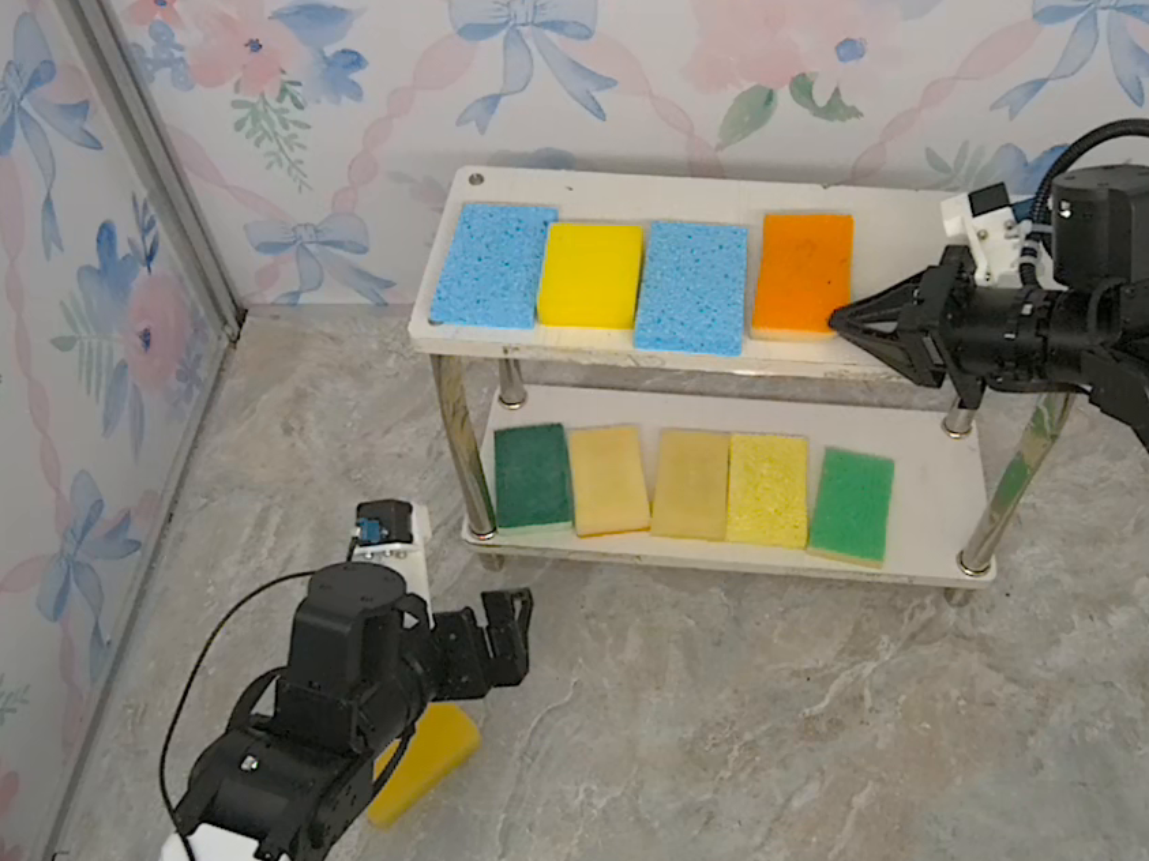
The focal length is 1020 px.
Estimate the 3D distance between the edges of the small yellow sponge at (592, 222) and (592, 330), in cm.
9.2
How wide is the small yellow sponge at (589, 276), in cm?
7.4
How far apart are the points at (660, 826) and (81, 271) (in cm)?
74.3
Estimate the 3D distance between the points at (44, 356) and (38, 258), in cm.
8.7
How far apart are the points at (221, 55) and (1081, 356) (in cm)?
85.2
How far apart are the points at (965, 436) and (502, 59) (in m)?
0.602
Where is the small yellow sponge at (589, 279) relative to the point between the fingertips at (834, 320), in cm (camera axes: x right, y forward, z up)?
-17.5, 2.8, 3.3
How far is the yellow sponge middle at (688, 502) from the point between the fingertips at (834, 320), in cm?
30.3
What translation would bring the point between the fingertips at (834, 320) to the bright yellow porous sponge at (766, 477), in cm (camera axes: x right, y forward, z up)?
-1.9, 26.5, -12.6
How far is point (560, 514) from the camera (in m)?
0.950
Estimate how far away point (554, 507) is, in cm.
95.0
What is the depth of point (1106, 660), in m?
0.950
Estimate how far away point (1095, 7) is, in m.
0.975
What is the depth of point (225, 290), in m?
1.225
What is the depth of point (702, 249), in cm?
76.7
